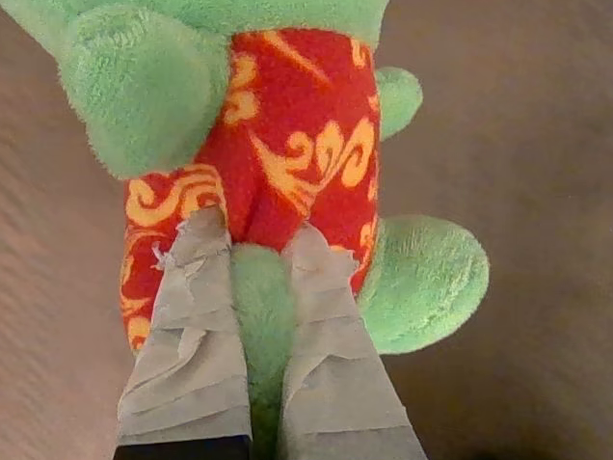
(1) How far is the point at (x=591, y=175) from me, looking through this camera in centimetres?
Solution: 72.2 centimetres.
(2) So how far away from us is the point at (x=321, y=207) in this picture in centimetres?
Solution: 14.6 centimetres.
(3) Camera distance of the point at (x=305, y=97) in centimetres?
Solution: 14.6 centimetres.
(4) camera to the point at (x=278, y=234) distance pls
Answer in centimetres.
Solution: 13.8 centimetres.
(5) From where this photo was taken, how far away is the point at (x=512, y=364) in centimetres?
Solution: 72.1 centimetres.
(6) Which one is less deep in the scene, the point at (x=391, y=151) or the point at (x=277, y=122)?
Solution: The point at (x=277, y=122).
